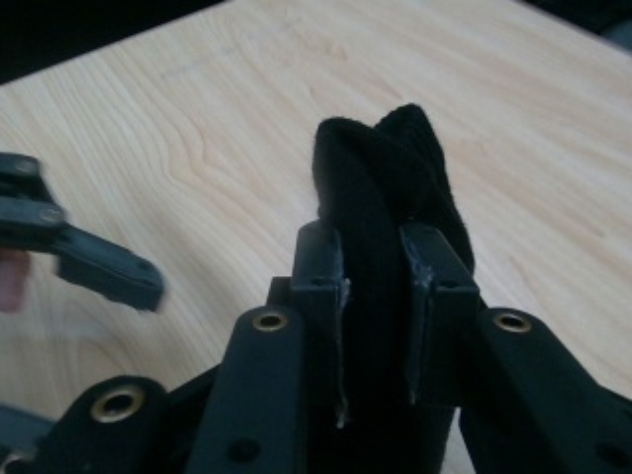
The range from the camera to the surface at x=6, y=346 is 9 inches.
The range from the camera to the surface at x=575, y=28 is 15 inches.
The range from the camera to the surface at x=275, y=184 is 12 inches.
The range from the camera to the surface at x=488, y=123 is 13 inches.
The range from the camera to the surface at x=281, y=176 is 12 inches.
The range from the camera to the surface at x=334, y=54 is 15 inches.
